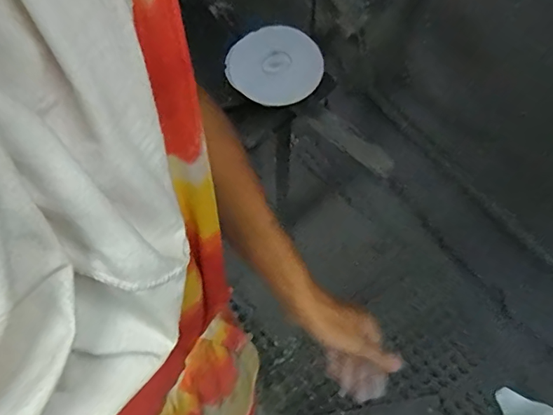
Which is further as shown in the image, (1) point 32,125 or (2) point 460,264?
(2) point 460,264

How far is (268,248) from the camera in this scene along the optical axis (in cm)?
48.1

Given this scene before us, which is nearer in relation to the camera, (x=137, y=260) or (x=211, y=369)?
(x=137, y=260)

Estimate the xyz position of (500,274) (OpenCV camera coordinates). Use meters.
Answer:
(0.648, 0.194, 1.398)

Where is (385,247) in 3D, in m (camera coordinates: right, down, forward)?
(0.380, 0.139, 1.674)

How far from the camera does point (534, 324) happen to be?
132.6 cm

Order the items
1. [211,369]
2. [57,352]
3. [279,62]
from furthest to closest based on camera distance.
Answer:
[279,62], [211,369], [57,352]

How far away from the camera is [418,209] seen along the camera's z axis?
1.60m

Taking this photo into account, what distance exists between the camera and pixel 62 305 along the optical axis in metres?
0.19

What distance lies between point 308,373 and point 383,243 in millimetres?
567

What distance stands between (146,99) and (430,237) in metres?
1.48

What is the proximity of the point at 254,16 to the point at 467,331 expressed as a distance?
1.20m

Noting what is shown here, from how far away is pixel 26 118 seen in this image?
0.17 meters

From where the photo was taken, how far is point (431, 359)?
1.38 meters

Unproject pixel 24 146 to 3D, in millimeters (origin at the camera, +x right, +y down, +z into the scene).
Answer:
(-91, -22, 168)

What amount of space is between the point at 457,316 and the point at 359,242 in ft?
1.35

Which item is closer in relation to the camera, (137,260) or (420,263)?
(137,260)

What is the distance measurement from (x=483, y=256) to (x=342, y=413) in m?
0.62

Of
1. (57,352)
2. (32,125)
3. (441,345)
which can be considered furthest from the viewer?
(441,345)

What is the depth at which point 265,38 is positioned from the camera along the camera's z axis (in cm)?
94.6

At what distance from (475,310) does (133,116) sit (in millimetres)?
1447

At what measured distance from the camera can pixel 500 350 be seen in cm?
136.6

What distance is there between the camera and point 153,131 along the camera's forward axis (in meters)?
0.24
